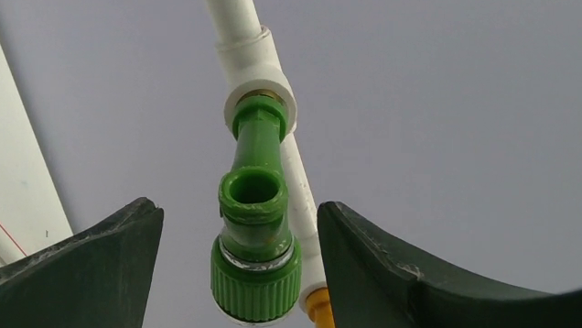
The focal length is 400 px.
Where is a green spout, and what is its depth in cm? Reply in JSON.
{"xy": [257, 257], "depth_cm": 13.4}
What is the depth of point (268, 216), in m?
0.119
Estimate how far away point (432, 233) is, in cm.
66.0
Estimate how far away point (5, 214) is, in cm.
53.6
